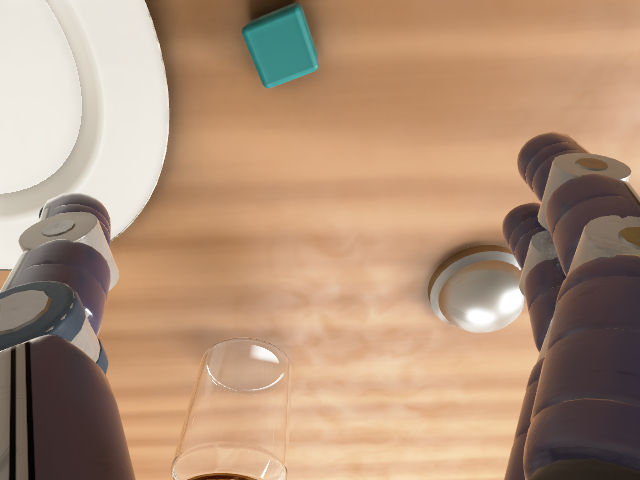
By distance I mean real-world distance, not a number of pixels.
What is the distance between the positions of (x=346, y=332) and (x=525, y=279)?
24.5 centimetres

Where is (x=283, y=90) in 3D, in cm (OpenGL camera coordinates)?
(-2.1, 8.6, -23.6)

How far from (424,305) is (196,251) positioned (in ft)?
0.595

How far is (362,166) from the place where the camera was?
0.863 ft

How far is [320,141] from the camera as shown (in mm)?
254

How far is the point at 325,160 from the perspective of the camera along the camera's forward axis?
0.260 meters

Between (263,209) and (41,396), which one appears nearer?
(41,396)

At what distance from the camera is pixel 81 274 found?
9.3 cm

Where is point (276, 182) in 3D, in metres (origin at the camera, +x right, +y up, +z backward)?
(-0.028, 0.037, -0.268)

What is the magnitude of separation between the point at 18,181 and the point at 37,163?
20 mm

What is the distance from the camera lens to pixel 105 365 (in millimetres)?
89

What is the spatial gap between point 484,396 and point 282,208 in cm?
27.7

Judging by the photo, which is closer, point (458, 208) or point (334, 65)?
point (334, 65)

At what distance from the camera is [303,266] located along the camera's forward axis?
306 millimetres

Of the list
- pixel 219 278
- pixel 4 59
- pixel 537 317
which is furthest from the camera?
pixel 219 278

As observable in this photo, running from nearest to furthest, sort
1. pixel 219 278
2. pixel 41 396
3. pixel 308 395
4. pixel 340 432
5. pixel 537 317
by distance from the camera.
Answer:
pixel 41 396 < pixel 537 317 < pixel 219 278 < pixel 308 395 < pixel 340 432

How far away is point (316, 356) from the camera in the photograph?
36.0cm

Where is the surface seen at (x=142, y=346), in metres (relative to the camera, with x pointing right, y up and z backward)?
(-0.150, -0.090, -0.349)

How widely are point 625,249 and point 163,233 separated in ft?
0.892

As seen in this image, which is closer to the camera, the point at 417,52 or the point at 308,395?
the point at 417,52

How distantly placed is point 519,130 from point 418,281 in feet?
0.415

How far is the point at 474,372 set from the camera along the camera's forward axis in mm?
376

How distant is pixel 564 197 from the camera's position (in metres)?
0.091
